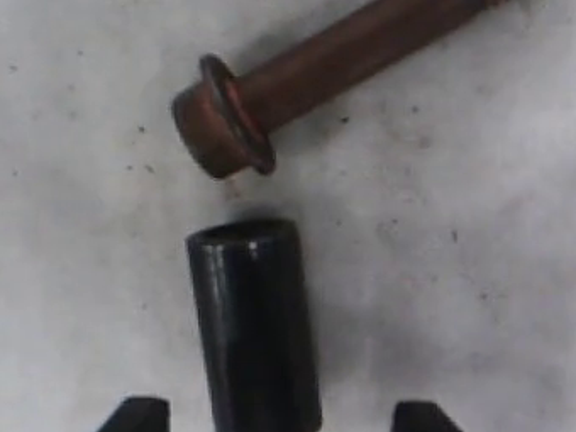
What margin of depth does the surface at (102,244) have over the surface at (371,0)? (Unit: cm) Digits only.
2.3

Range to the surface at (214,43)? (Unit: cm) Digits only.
13.4

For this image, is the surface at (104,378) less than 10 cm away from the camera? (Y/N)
N

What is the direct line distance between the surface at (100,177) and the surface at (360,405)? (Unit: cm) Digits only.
5.8

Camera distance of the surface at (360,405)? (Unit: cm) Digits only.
14.0

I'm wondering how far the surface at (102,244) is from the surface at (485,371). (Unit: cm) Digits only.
6.7

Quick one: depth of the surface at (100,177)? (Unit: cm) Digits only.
14.2

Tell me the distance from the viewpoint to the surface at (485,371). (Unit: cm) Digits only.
13.5

